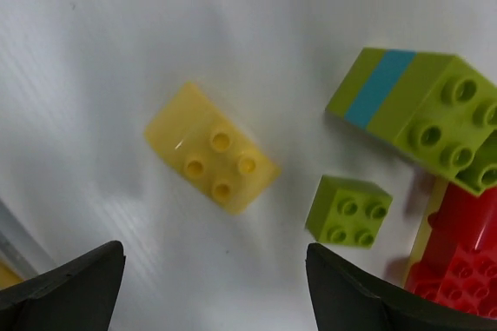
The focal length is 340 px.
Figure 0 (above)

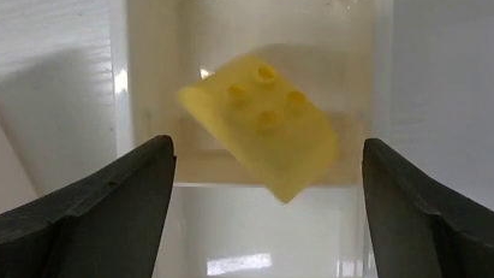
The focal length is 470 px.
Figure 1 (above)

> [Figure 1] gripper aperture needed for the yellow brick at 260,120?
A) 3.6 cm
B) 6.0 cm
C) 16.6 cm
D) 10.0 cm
A) 3.6 cm
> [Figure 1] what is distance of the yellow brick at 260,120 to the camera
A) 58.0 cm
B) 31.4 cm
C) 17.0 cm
C) 17.0 cm
